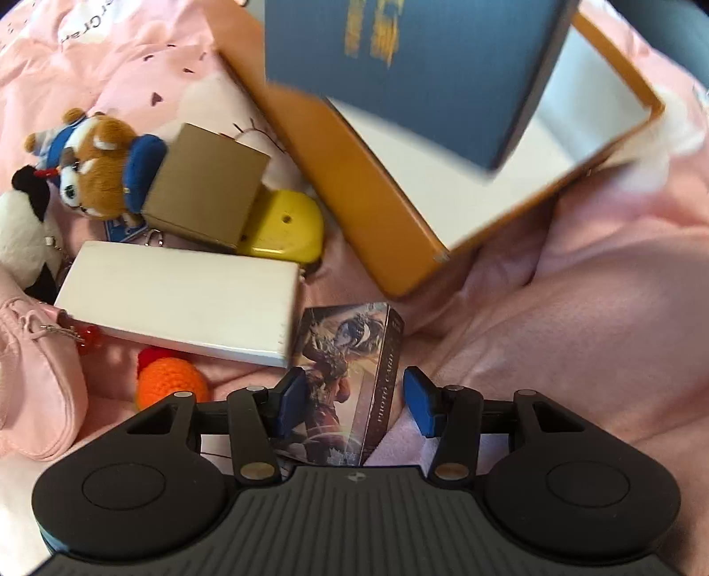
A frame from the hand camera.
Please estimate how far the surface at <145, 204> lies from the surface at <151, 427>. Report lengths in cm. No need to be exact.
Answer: 11
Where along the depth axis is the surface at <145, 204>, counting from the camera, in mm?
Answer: 131
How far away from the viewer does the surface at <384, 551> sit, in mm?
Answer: 39
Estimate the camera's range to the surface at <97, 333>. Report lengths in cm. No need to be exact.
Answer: 13
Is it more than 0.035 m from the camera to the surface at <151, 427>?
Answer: yes
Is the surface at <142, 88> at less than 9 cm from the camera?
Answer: no
